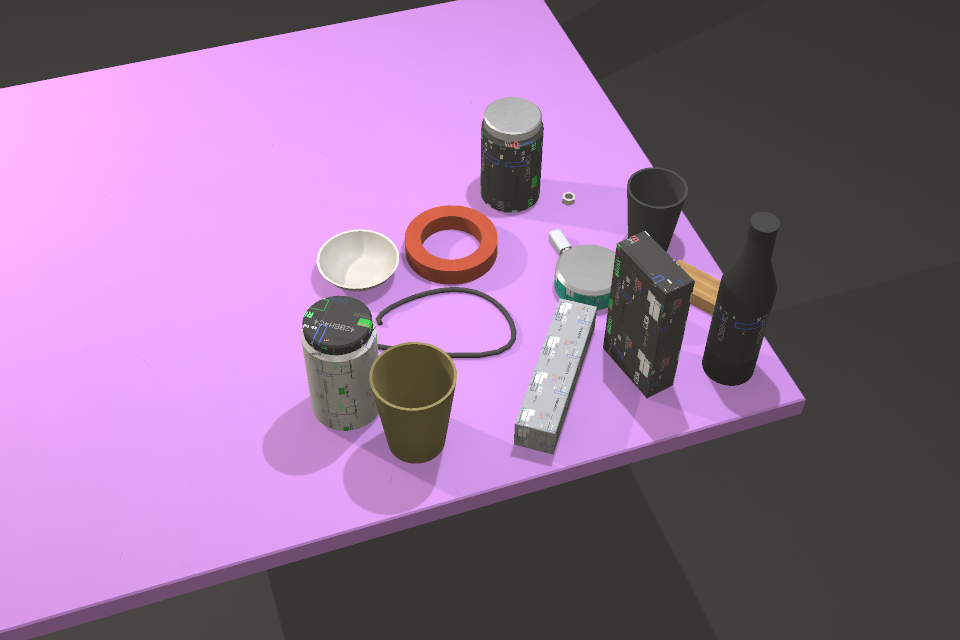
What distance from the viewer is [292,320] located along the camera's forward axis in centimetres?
144.2

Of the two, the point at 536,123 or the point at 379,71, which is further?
the point at 379,71

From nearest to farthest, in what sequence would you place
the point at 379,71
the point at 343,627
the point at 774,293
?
1. the point at 774,293
2. the point at 379,71
3. the point at 343,627

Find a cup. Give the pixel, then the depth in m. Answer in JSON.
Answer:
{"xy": [658, 194], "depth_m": 1.506}

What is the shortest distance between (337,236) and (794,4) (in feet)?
7.067

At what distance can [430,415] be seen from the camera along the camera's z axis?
123.1 centimetres

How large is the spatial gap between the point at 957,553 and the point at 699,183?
40.18 inches

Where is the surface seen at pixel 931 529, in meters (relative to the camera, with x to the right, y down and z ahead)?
(0.811, 0.377, 2.179)

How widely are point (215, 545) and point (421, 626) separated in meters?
0.871

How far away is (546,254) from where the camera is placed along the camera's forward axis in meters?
1.518

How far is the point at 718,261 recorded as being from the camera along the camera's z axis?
261.4cm

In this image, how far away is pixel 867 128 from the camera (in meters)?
2.910

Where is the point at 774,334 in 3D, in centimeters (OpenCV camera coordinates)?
(60.2, 3.0, 247.9)

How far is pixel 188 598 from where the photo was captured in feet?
6.811

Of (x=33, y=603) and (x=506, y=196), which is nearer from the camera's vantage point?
(x=33, y=603)

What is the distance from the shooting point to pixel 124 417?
4.417 feet

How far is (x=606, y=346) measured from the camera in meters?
1.407

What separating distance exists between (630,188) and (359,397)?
1.425 ft
